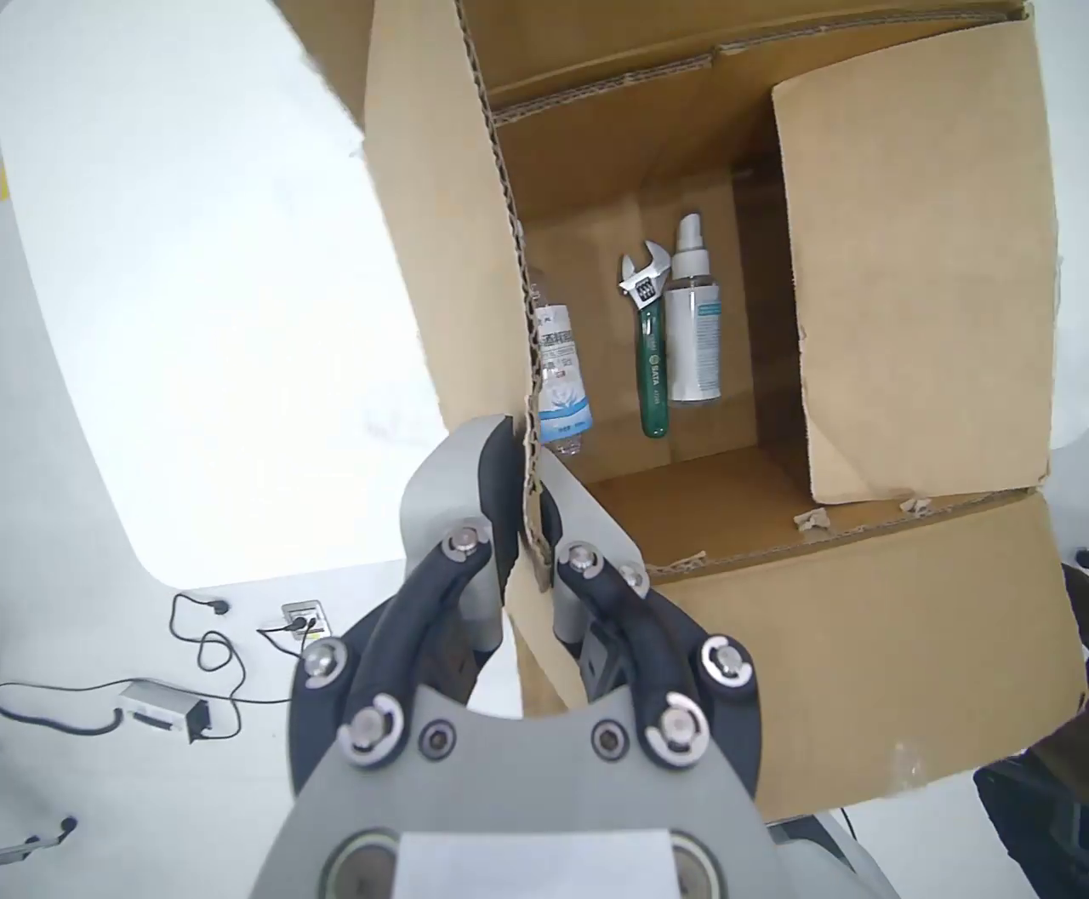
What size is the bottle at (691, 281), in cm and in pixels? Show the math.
Real size ≈ 13.4 cm
Edge pixels: (689, 215), (696, 403)
Size in the image = √((696 - 689)² + (403 - 215)²) = 188 px
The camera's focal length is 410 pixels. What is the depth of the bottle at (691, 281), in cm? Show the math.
Depth = focal length · real size / size in the image = 410 · 13.4 / 188 = 29.2 cm
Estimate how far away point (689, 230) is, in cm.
28.4
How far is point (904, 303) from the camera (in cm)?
19.0
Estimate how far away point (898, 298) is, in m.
0.19
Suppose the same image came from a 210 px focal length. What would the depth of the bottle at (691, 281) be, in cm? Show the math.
Depth = focal length · real size / size in the image = 210 · 13.4 / 188 = 15.0 cm
